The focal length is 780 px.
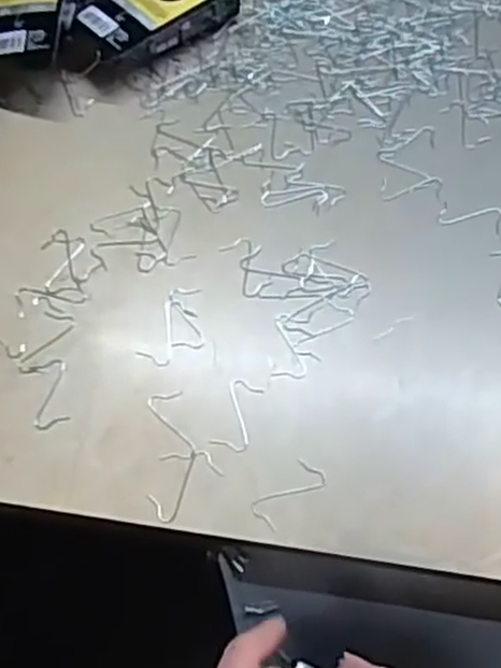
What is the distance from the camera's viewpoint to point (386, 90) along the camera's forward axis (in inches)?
18.28

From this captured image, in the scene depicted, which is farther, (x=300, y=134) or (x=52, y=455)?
(x=300, y=134)

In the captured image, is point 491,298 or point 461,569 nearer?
point 461,569

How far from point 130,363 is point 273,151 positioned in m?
0.15

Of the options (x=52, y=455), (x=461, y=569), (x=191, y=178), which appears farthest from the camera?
(x=191, y=178)

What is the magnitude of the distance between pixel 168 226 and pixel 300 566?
19.1cm

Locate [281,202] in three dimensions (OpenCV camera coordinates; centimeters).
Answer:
(1.7, -7.3, 43.2)

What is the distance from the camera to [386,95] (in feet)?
1.52

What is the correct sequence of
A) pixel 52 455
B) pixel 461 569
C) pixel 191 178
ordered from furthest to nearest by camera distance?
pixel 191 178, pixel 52 455, pixel 461 569

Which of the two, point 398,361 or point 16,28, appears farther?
point 16,28

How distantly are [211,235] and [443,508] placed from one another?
186 millimetres

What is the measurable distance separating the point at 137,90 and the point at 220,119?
5.7 cm

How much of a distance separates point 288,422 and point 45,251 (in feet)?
0.53

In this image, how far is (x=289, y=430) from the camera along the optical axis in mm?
368

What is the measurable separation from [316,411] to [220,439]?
4.7 centimetres

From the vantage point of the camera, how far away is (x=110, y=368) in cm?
39.2

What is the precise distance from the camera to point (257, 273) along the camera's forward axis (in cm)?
41.1

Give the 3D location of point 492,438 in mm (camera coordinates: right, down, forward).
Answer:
(114, 49, 362)

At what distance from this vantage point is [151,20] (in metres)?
0.47

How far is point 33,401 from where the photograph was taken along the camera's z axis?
0.38 m

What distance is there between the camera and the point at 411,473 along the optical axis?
1.177 ft

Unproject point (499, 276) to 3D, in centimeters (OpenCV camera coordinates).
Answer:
(13.1, -3.0, 40.1)

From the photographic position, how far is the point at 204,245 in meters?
0.42
